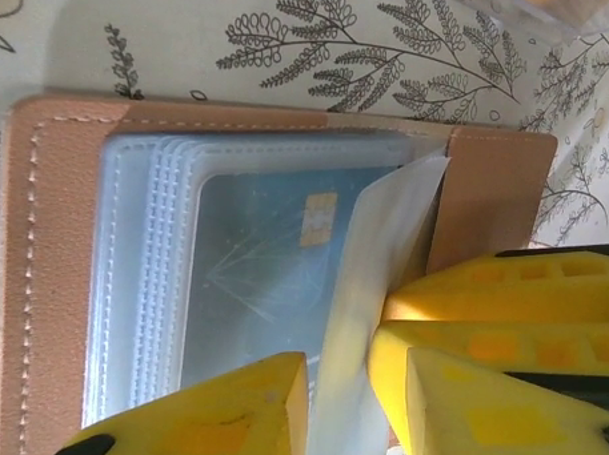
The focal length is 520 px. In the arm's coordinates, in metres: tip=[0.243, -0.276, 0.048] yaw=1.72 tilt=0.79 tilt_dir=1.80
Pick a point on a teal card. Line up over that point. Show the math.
Teal card: at (265, 265)
Where the gripper would land: (289, 327)
Offset right in the image ≈ -0.004 m
Offset up in the image ≈ 0.017 m
Image right, in the arm's axes = (cos(yaw), sin(yaw)) = (cos(1.72), sin(1.72)) = (-0.149, 0.989)
Image up, in the arm's axes = (-sin(yaw), cos(yaw)) = (-0.989, -0.149)
Move = offset right × image right + offset up × image up = -0.004 × (-0.149, 0.989) + 0.017 × (-0.989, -0.149) = (-0.016, -0.006) m
New position = tip + move = (0.243, -0.276) + (-0.016, -0.006) = (0.227, -0.282) m
Distance to move = √((-0.016)² + (-0.006)²) = 0.017 m
Lined up before moving (within 0.02 m)? 0.017 < 0.02, so yes
